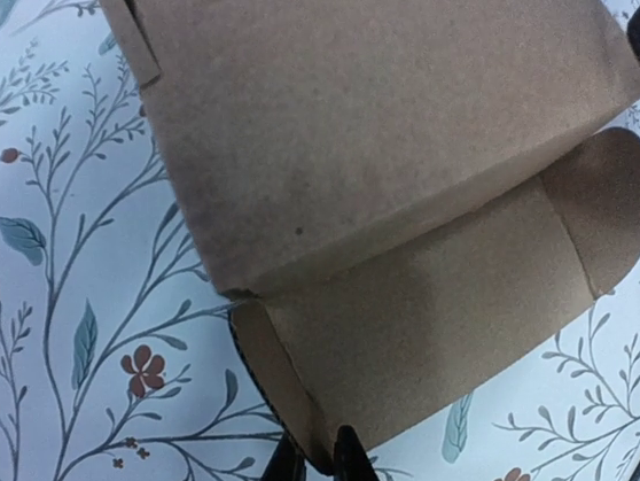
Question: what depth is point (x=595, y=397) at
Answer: Somewhere near 11.9 cm.

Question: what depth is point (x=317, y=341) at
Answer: Somewhere near 11.0 cm.

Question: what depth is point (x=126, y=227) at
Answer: Somewhere near 11.2 cm.

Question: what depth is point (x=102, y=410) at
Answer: Somewhere near 10.3 cm.

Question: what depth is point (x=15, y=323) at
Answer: Somewhere near 10.3 cm.

